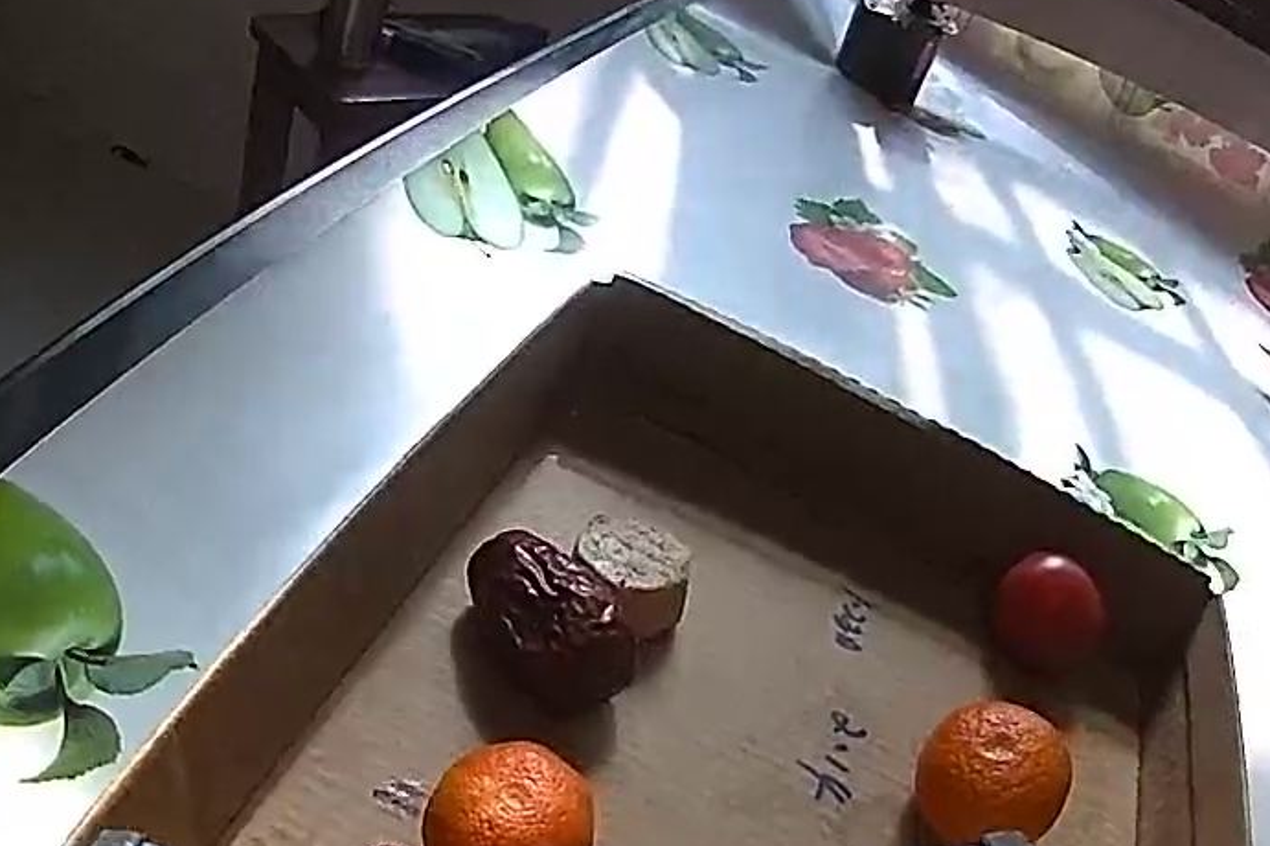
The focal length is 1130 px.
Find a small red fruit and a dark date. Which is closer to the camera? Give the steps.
Small red fruit: at (1052, 618), depth ≈ 28.1 cm
Dark date: at (552, 611), depth ≈ 23.3 cm
Depths: 23.3 < 28.1
Answer: dark date
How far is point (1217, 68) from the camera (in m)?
1.082
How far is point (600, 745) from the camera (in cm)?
23.9
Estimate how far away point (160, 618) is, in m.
0.230
